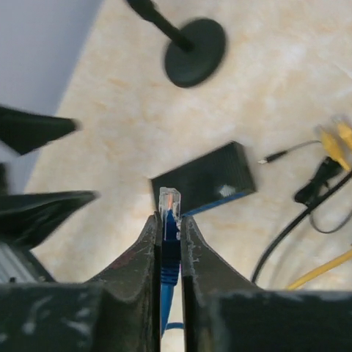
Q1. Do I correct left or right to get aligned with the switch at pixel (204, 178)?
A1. right

